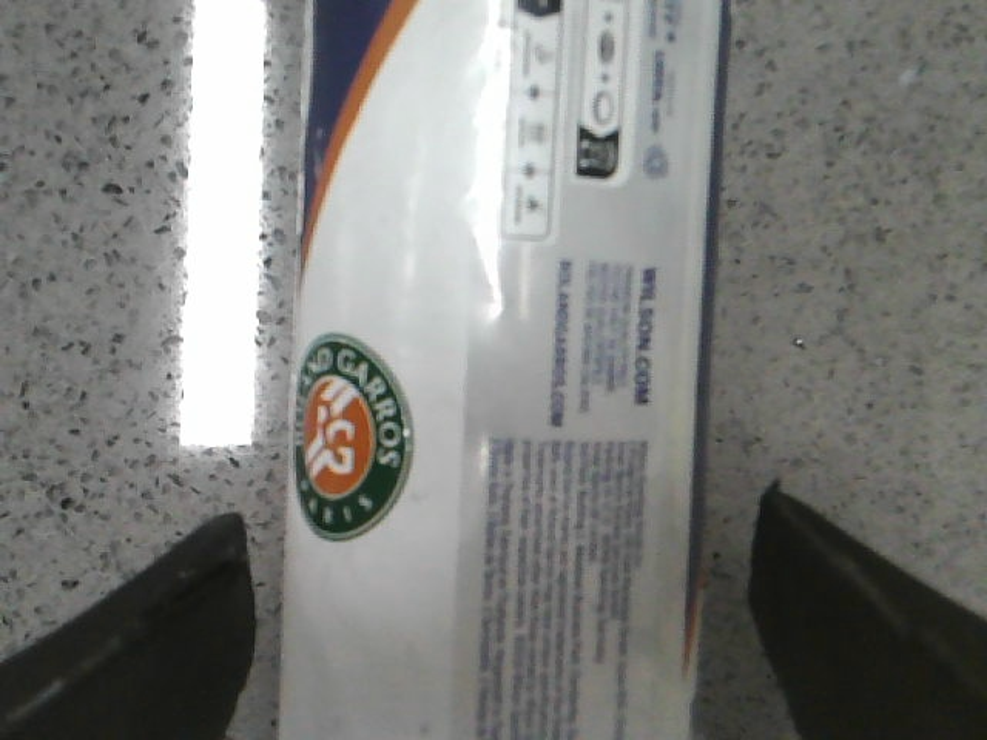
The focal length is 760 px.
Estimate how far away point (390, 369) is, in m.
0.10
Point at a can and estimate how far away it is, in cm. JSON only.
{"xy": [494, 307], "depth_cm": 10.1}
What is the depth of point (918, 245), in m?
0.19
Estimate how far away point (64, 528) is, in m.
0.16
